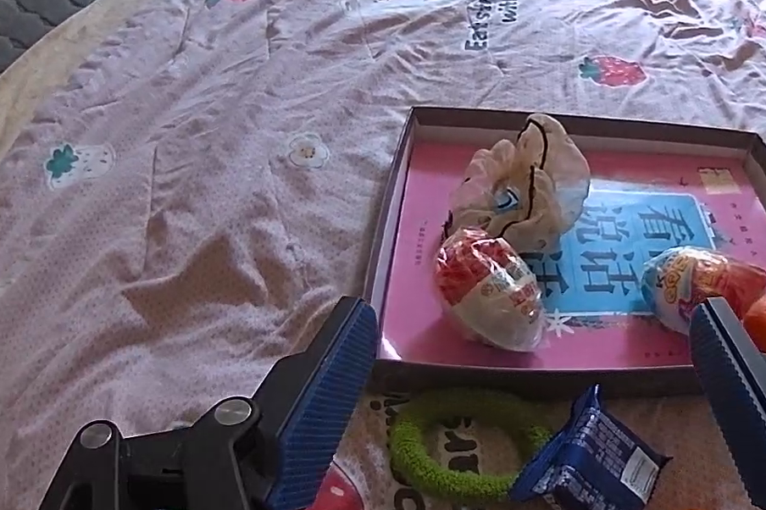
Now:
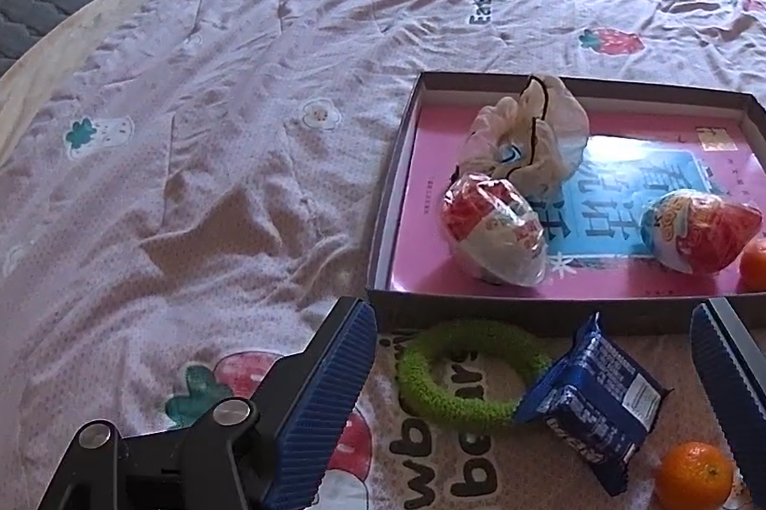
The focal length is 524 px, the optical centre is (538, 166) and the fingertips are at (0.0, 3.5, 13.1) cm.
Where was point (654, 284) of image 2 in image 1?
[654, 345]
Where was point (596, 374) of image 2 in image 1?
[594, 452]
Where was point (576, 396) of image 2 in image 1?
[574, 477]
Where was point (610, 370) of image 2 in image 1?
[609, 446]
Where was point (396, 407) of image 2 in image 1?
[389, 478]
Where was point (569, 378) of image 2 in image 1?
[567, 457]
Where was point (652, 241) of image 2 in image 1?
[653, 300]
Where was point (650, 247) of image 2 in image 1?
[651, 306]
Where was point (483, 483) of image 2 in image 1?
out of view
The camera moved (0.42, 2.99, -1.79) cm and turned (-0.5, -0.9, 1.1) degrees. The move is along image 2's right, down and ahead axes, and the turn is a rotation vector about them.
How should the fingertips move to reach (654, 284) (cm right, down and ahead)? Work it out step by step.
Match in image 1: (654, 345)
Lens distortion: too large to triangulate
Estimated depth ≈ 31.4 cm
Right of the camera ≈ 7.2 cm
Down from the camera ≈ 7.3 cm
From the fingertips = (right, down, depth) − fingertips = (7.2, 7.3, 31.4) − (0.0, 3.5, 13.1) = (7.2, 3.8, 18.3) cm
Between the fingers? no
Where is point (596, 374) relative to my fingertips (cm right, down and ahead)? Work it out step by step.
Match in image 1: (594, 452)
Lens distortion: too large to triangulate
Estimated depth ≈ 22.8 cm
Right of the camera ≈ 2.7 cm
Down from the camera ≈ 9.6 cm
From the fingertips = (right, down, depth) − fingertips = (2.7, 9.6, 22.8) − (0.0, 3.5, 13.1) = (2.7, 6.1, 9.7) cm
Between the fingers? no
